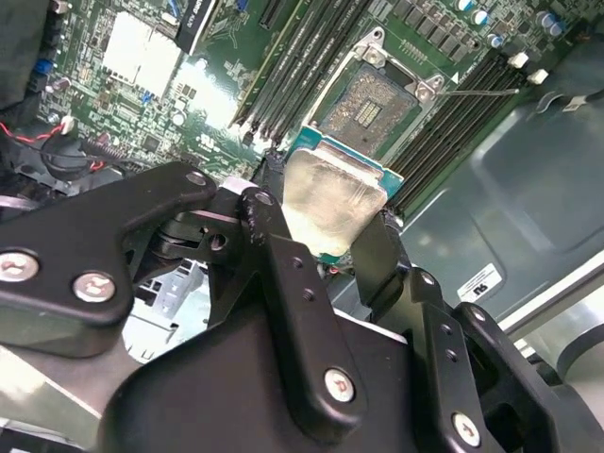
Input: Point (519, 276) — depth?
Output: 0.212 m
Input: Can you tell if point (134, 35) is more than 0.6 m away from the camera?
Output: No
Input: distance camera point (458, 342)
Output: 0.090 m
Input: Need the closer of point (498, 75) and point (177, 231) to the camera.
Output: Point (177, 231)
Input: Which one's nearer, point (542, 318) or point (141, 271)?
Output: Point (141, 271)
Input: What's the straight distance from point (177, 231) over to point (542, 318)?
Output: 0.192 m
